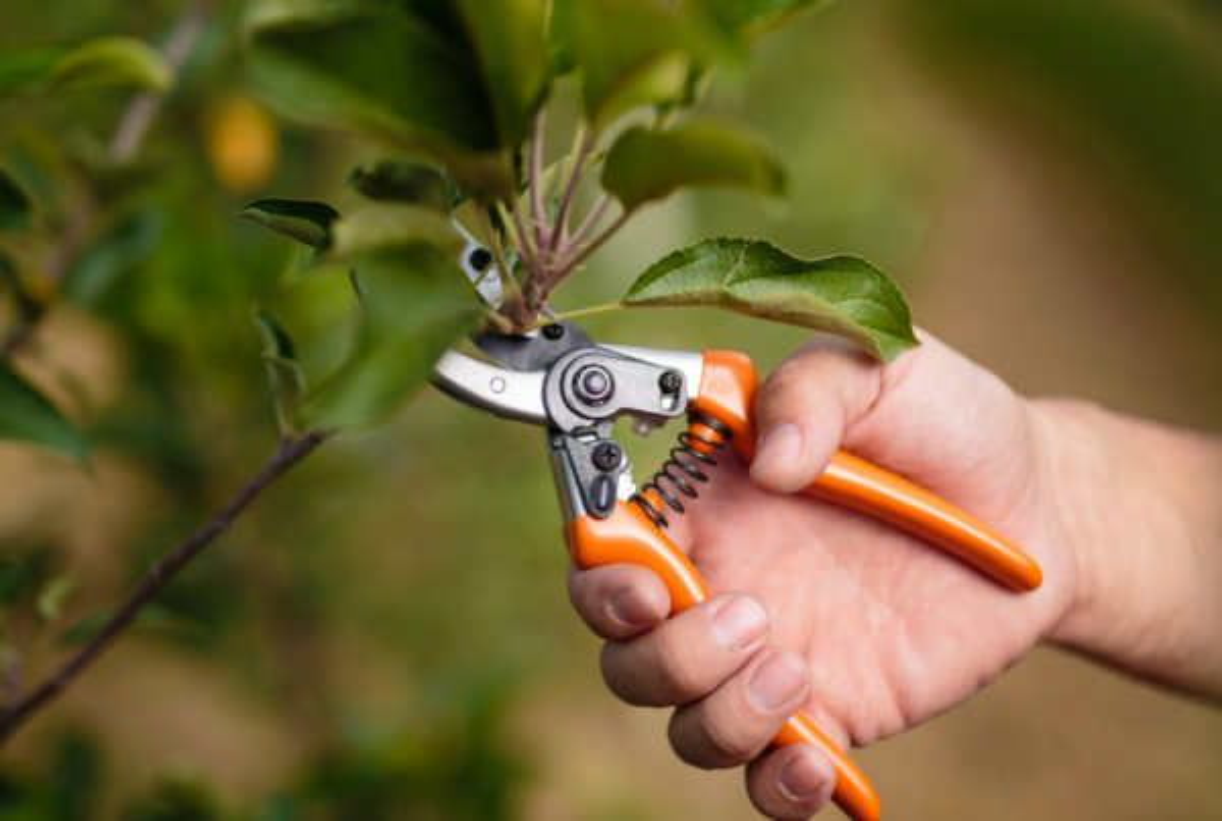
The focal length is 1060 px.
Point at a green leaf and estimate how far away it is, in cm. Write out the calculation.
Location: (783, 292)
Edge pixels: (650, 267), (911, 316)
Size in pixels = sqrt((911 - 650)^2 + (316 - 267)^2) = 266 px
Real size: about 6.4 cm
Depth = focal length * real size / size in pixels = 1060 * 6.4 / 266 = 25.5 cm
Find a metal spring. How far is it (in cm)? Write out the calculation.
Location: (683, 467)
Edge pixels: (648, 516), (715, 420)
Size in pixels = sqrt((715 - 648)^2 + (516 - 420)^2) = 117 px
Real size: about 3.6 cm
Depth = focal length * real size / size in pixels = 1060 * 3.6 / 117 = 32.6 cm
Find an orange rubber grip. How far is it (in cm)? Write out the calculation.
Location: (864, 481)
Edge pixels: (701, 384), (1039, 583)
Size in pixels = sqrt((1039 - 701)^2 + (583 - 384)^2) = 392 px
Real size: about 12.0 cm
Depth = focal length * real size / size in pixels = 1060 * 12.0 / 392 = 32.4 cm
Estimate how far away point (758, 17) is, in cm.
22.1
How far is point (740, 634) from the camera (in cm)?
30.7
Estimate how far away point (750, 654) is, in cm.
31.4
